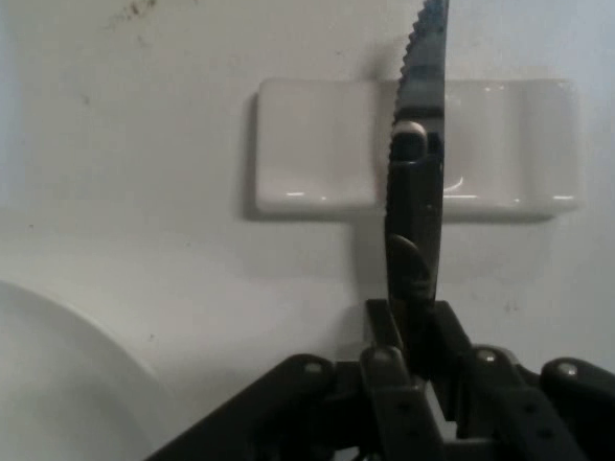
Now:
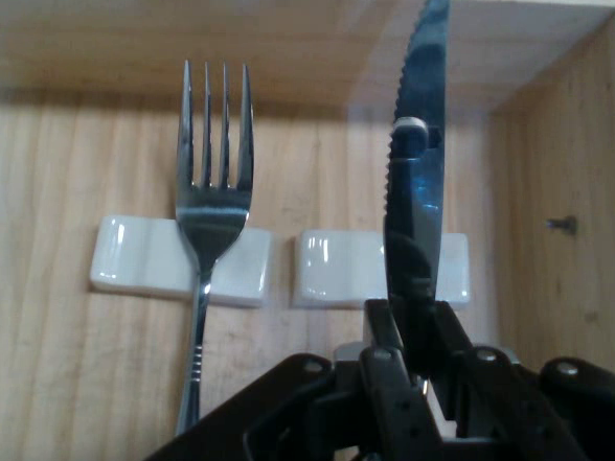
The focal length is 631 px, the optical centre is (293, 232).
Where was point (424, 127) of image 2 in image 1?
moved
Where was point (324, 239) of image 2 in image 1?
out of view
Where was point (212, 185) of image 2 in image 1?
out of view
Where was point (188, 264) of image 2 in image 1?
out of view
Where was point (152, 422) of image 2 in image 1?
out of view
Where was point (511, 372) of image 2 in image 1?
on the gripper
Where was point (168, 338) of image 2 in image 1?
out of view
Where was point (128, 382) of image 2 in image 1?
out of view
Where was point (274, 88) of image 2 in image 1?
out of view
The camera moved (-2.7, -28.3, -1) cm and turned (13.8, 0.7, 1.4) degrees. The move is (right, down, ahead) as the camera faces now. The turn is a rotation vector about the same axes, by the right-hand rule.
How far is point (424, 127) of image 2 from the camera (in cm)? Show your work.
In image 1: it moved, so can't triangulate
Depth ≈ 17.6 cm
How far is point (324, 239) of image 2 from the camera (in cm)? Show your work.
In image 1: out of view, so can't triangulate
Depth ≈ 27.6 cm
